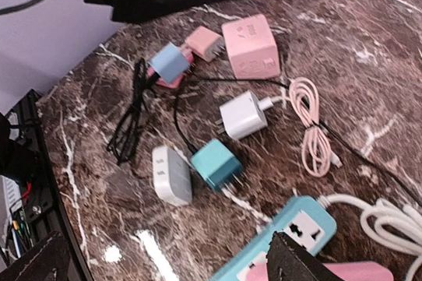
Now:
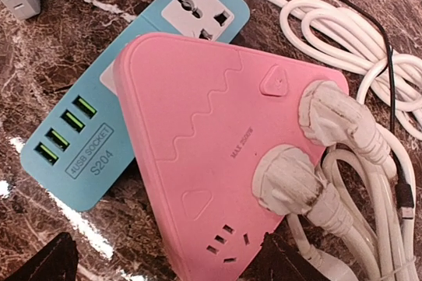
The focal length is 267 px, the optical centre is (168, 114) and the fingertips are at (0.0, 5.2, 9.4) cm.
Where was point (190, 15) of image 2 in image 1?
[295, 236]
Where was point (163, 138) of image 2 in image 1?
out of view
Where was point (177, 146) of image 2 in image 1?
out of view
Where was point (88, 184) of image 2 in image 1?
out of view
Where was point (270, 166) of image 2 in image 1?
out of view
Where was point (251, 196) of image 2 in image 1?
out of view
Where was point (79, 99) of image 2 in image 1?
out of view
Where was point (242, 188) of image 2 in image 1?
out of view
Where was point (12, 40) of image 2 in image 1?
[171, 215]
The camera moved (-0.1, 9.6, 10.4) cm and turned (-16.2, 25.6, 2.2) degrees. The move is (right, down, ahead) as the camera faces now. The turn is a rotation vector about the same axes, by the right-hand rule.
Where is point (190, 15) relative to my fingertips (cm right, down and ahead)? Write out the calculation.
Same point in image 1: (295, 236)
Lens distortion: too large to triangulate
Depth by eye ≈ 14.4 cm
Right of the camera ≈ 1.3 cm
Down from the camera ≈ -5.6 cm
From the fingertips = (right, down, depth) - fingertips = (1.3, -5.6, 14.4) - (0.0, 5.2, 9.4) = (1.3, -10.8, 5.0) cm
Between the fingers? no
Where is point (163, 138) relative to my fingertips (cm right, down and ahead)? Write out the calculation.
Same point in image 1: out of view, so can't triangulate
Depth by eye ≈ 10.2 cm
Right of the camera = (x - centre x) * depth / focal length = (163 - 168) * 10.2 / 267 = -0.2 cm
Down from the camera = (y - centre y) * depth / focal length = (138 - 114) * 10.2 / 267 = 0.9 cm
From the fingertips = (right, down, depth) - fingertips = (-0.2, 0.9, 10.2) - (0.0, 5.2, 9.4) = (-0.2, -4.3, 0.8) cm
Between the fingers? no
